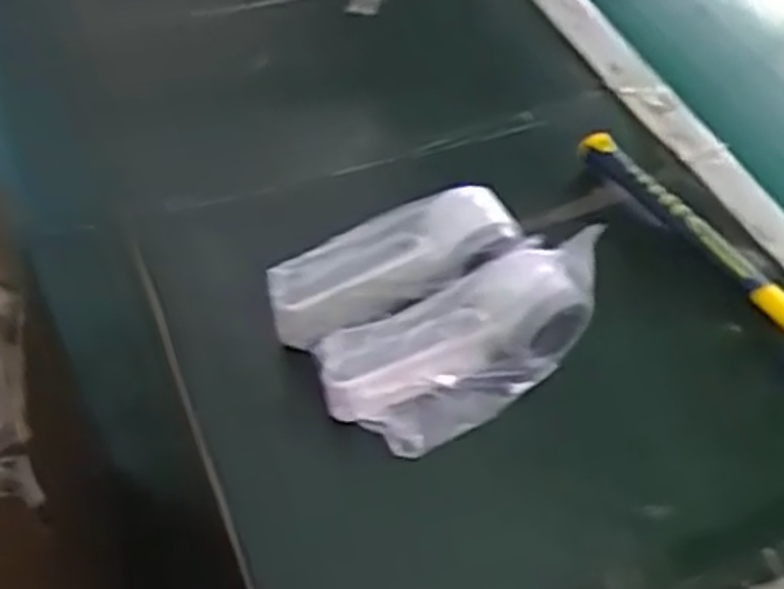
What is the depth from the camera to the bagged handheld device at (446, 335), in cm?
57.3
